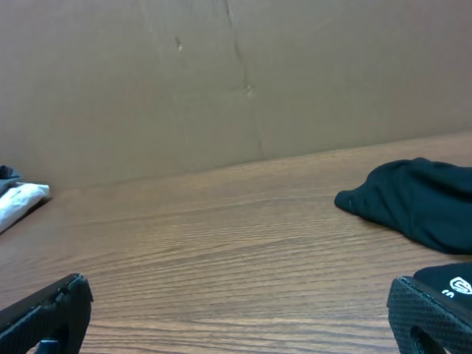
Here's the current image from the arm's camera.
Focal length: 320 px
Query: remaining fingertip advance to the white logo at [459, 284], in mm?
Result: 135
Query: Is the white logo at [459, 284] leftward or rightward of the gripper?
Result: right
